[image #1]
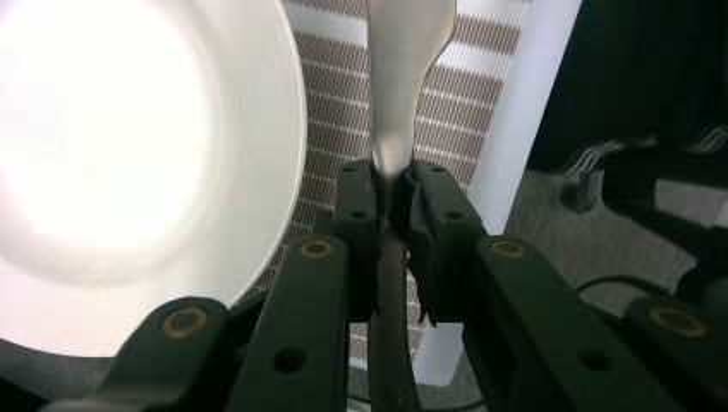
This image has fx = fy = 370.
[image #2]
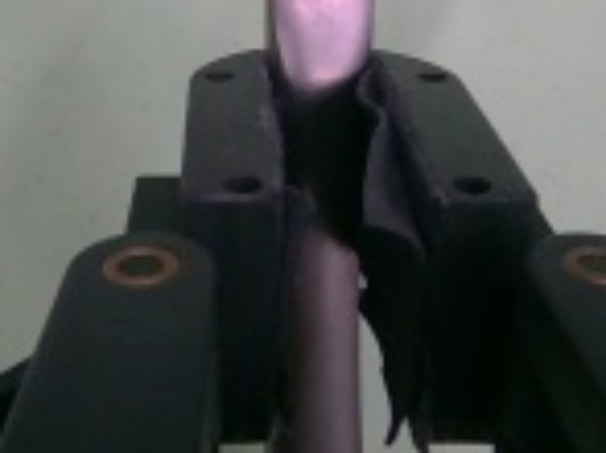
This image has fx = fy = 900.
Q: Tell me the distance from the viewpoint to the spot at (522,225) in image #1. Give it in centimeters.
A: The z-distance from the camera to the spot at (522,225) in image #1 is 87.8 centimetres.
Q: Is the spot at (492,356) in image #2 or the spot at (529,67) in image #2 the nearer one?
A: The spot at (492,356) in image #2 and the spot at (529,67) in image #2 differ in depth, and the closer of them is the spot at (492,356) in image #2.
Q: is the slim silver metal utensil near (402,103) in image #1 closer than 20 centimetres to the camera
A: yes
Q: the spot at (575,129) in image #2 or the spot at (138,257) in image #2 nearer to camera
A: In the comparison between the spot at (575,129) in image #2 and the spot at (138,257) in image #2, the closer to the camera is the spot at (138,257) in image #2.
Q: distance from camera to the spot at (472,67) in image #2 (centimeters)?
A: The distance between the lens and the spot at (472,67) in image #2 is 15.8 centimetres.
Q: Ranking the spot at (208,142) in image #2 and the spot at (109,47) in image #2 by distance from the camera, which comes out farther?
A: In terms of distance to the camera, between the spot at (208,142) in image #2 and the spot at (109,47) in image #2 the larger belongs to the spot at (109,47) in image #2.
